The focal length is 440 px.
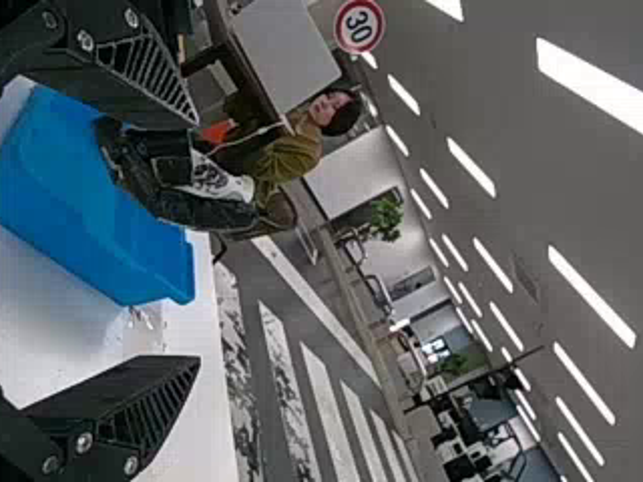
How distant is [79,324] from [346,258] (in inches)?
301.42

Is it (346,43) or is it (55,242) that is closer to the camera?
(55,242)

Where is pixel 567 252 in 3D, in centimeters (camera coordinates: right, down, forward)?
(240.6, 10.9, 408.2)

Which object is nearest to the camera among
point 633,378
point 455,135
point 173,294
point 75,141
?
point 173,294

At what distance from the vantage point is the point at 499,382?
6.269m

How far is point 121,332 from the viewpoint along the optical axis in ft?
1.646

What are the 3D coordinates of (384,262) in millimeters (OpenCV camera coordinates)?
(1181, 391, 8023)

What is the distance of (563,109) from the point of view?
307.1 cm

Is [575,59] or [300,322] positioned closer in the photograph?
[575,59]

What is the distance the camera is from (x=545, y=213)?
415.6 centimetres

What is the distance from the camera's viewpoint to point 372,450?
13.968ft

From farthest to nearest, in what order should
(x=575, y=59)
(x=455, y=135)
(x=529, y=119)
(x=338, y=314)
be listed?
1. (x=338, y=314)
2. (x=455, y=135)
3. (x=529, y=119)
4. (x=575, y=59)

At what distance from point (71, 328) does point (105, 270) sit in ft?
0.210

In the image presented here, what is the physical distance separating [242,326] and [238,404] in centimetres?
65.7

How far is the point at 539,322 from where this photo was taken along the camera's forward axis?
5.796 metres

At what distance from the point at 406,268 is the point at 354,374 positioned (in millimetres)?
3100

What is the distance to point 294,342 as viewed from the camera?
3.758 metres

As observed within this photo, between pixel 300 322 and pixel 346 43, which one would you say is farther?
pixel 300 322

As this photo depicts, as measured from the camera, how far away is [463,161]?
5.408m

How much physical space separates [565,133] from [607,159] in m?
0.444

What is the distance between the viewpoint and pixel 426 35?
187.15 inches

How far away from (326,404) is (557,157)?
2.827m

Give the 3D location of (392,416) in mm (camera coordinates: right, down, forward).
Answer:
(1041, 2552, 6262)
